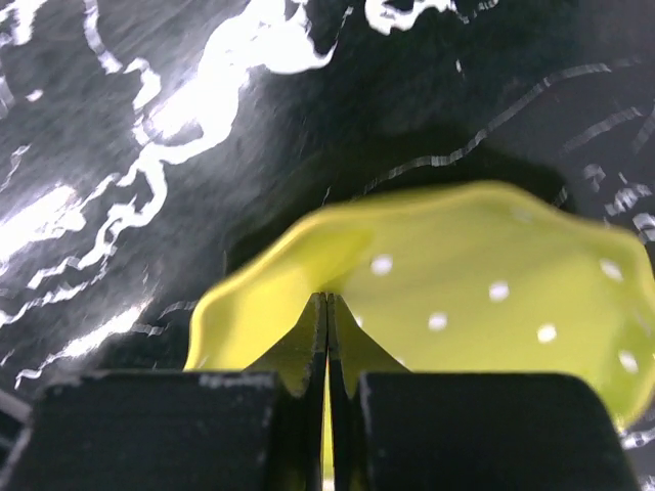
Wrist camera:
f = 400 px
> Estimate the camera's range to the point at x=146, y=61. I need it in inches. Round it. Write numbers in words.
Four inches
> How far away does the point at x=143, y=69 sit from the point where this was shot? I need it in inches. Round it. Write numbers in words.
Four inches
> How far is the point at x=146, y=61 located from the point at x=346, y=208? I need it in inches. Round it. Write numbers in words.
Three inches
> What is the depth value of the point at x=437, y=44? I need it in inches. Round it. Write numbers in words.
Four inches
> Tell me if the point at x=346, y=208 is farther away than the point at x=169, y=295. Write 1 for yes and 0 for no.
0
> What is the distance between the camera and the point at x=527, y=225? I need it in inches. Round it. Write numbers in words.
Six inches
> How far away from the viewer does the point at x=186, y=199 sit? I need it in inches. Round it. Write numbers in words.
Five inches
